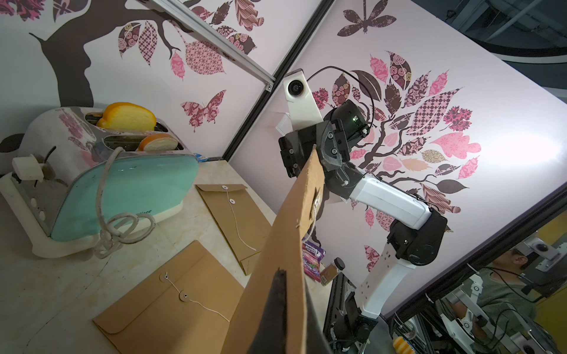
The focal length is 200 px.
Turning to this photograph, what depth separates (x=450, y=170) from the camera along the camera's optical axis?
0.721 metres

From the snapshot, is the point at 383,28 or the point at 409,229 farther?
the point at 383,28

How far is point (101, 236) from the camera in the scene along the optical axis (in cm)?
35.3

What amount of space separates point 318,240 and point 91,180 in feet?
2.669

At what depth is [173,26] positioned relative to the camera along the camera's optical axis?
46.0 cm

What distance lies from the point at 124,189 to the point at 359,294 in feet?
1.962

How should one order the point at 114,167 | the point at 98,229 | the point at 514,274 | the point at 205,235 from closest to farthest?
1. the point at 114,167
2. the point at 98,229
3. the point at 205,235
4. the point at 514,274

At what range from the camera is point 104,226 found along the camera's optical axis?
0.307m

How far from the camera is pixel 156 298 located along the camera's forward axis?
0.379 meters

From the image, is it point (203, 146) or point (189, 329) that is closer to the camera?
point (189, 329)

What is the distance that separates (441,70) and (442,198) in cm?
43.1

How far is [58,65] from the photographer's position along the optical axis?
1.187 feet

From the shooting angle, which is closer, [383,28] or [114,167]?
[114,167]

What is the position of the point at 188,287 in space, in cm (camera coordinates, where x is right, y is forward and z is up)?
(-21.0, 43.1, -23.9)

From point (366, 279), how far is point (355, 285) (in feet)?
1.345

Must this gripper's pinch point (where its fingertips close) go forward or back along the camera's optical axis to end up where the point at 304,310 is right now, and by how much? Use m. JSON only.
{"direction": "back", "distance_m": 0.030}

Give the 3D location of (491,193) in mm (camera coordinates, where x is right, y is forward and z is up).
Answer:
(715, 688, -77)

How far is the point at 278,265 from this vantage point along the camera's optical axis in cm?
10.4

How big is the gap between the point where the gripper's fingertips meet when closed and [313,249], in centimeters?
77.4

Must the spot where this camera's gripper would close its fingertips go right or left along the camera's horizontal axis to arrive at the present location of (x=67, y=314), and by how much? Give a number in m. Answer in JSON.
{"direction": "left", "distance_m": 0.325}

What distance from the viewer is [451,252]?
740 millimetres

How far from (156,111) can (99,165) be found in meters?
0.323

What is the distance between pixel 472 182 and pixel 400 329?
2.098 ft

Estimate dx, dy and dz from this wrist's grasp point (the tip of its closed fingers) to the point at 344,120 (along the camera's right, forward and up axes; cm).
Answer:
(9.9, 23.6, 12.8)

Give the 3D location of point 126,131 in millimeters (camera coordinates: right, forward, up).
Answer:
(-301, 375, 68)

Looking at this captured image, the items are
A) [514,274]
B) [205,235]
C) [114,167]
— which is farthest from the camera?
[514,274]

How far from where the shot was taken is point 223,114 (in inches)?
31.89
